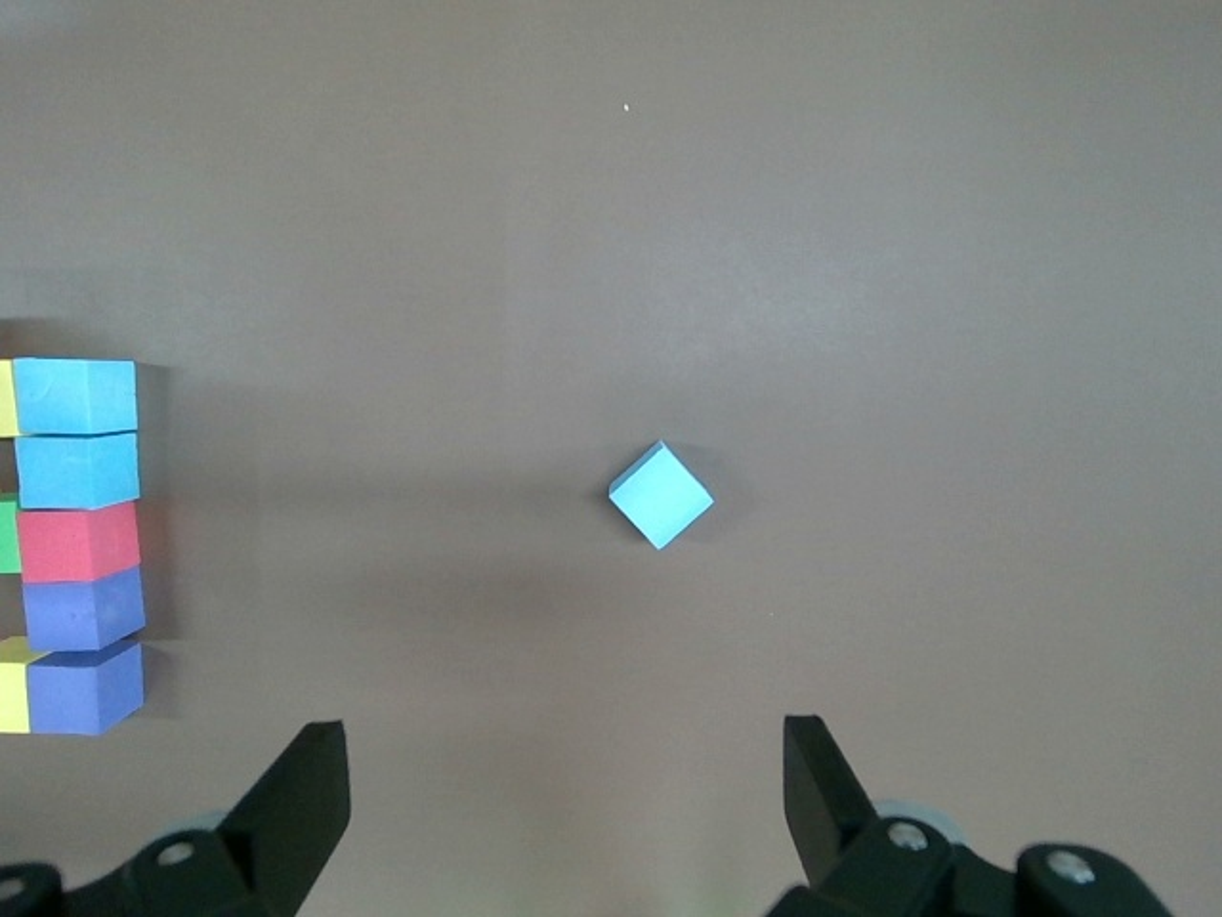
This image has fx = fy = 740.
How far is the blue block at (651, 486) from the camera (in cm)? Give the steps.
True span ≈ 6.6 cm
Edges: (632, 464), (686, 526)
Apparent span = √((686 - 632)² + (526 - 464)²) = 82 px
Depth = focal length × true span / apparent span = 740 × 6.6 / 82 = 59.6 cm
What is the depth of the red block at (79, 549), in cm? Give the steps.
True span ≈ 5.9 cm
Edges: (76, 511), (82, 581)
Apparent span = √((82 - 76)² + (581 - 511)²) = 70 px
Depth = focal length × true span / apparent span = 740 × 5.9 / 70 = 62.4 cm
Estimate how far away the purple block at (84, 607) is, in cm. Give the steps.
True span ≈ 5.7 cm
Edges: (80, 583), (92, 649)
Apparent span = √((92 - 80)² + (649 - 583)²) = 67 px
Depth = focal length × true span / apparent span = 740 × 5.7 / 67 = 63.0 cm
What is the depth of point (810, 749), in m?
0.13
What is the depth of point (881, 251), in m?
0.61
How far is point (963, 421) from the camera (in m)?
0.63
